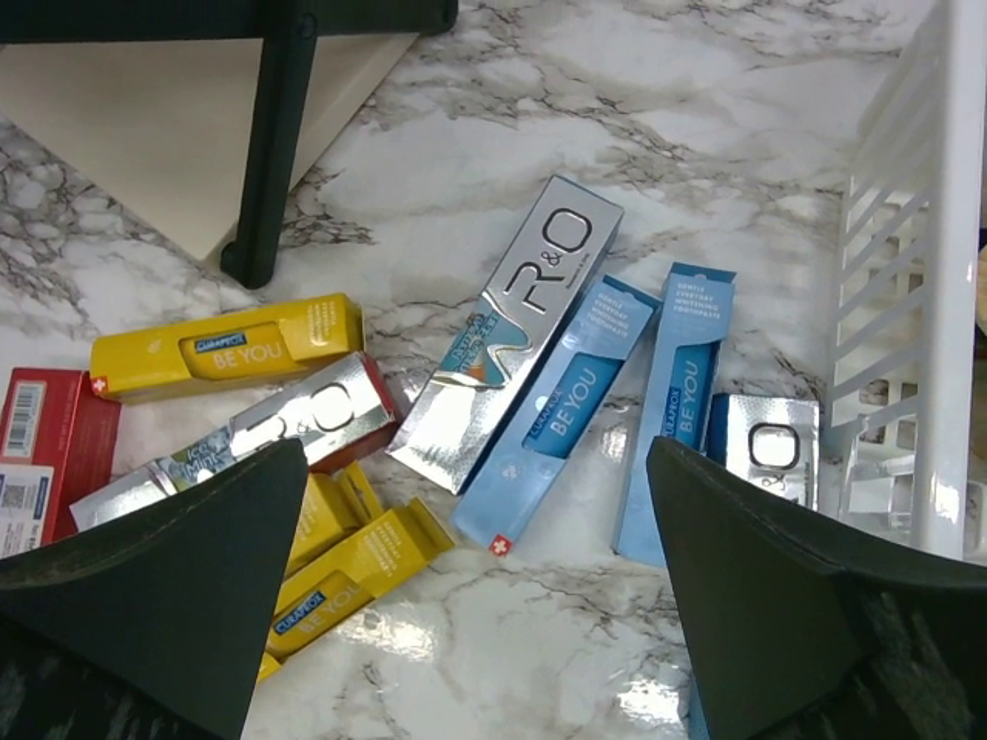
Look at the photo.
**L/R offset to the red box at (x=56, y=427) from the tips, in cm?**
24.9 centimetres left

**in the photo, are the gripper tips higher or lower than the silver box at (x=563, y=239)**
lower

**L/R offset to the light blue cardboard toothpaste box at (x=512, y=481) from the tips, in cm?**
1.5 centimetres right

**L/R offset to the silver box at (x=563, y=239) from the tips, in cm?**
4.5 centimetres right

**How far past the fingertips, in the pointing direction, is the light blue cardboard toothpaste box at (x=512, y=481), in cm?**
8.4 centimetres

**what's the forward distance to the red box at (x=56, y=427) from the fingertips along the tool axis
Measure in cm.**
12.1 centimetres

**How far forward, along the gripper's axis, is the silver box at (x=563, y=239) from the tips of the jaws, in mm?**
196 millimetres

